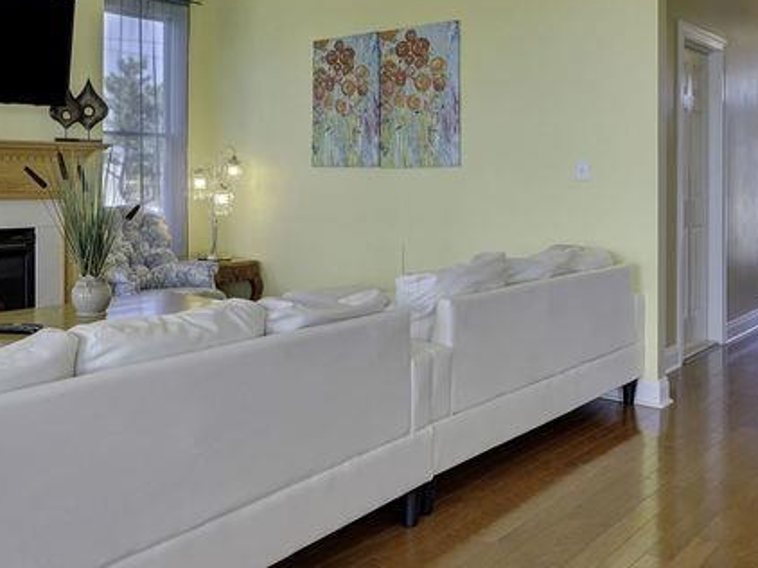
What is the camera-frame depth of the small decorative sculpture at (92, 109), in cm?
496.0
